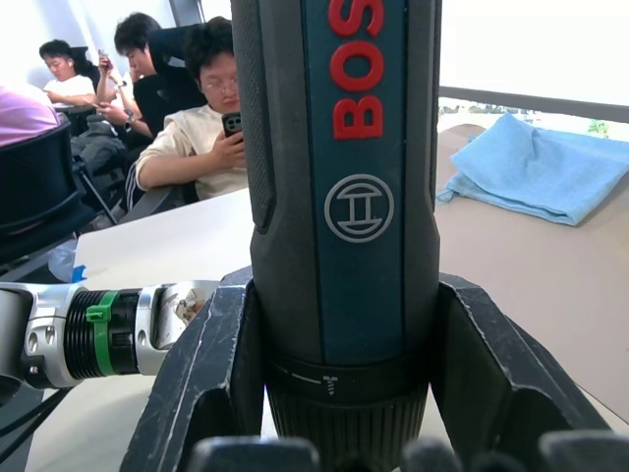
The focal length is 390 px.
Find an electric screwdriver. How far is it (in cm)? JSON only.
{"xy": [339, 74], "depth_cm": 5.9}
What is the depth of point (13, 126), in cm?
115.2
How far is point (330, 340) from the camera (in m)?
0.071
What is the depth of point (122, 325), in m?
0.247
